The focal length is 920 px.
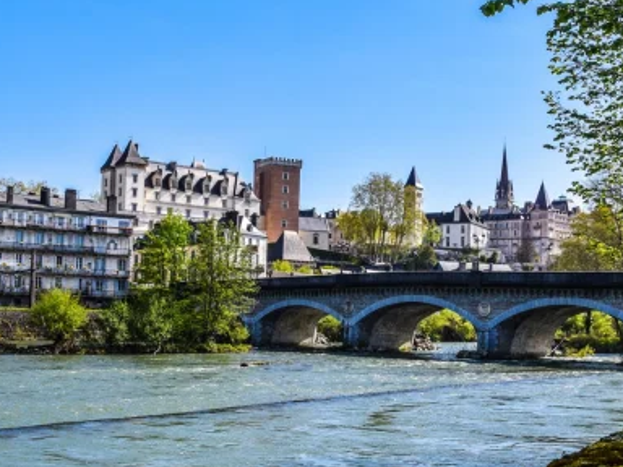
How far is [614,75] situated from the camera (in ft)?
36.1

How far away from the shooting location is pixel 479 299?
1765 inches

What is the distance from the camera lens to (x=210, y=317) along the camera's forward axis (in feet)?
149

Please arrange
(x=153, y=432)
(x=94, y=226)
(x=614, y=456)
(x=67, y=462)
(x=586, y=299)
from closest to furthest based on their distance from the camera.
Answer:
(x=614, y=456) → (x=67, y=462) → (x=153, y=432) → (x=586, y=299) → (x=94, y=226)

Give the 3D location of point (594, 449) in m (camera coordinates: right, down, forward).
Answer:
(1.12, 0.86, 3.66)

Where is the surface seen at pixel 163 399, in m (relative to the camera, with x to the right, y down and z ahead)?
(-3.54, 3.97, 21.71)

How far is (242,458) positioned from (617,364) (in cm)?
3091

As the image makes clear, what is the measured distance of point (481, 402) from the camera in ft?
67.6

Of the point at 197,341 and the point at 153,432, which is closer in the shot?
the point at 153,432

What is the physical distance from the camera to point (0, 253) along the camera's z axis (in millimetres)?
70985

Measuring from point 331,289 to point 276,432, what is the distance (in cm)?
3708

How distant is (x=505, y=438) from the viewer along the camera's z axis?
47.2ft

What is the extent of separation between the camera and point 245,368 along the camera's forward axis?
3349 centimetres

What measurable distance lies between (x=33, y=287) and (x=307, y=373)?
41.8 metres

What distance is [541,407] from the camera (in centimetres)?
1973

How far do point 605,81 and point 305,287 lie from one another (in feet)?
140

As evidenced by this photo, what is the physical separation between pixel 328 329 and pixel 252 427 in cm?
4769

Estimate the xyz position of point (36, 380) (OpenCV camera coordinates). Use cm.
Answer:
(-803, 429, 2646)

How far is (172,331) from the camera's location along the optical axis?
4413 cm

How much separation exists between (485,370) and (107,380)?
1478 cm

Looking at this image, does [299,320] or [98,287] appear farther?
[98,287]

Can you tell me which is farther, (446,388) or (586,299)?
(586,299)

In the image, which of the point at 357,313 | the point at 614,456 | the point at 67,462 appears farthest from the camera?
the point at 357,313
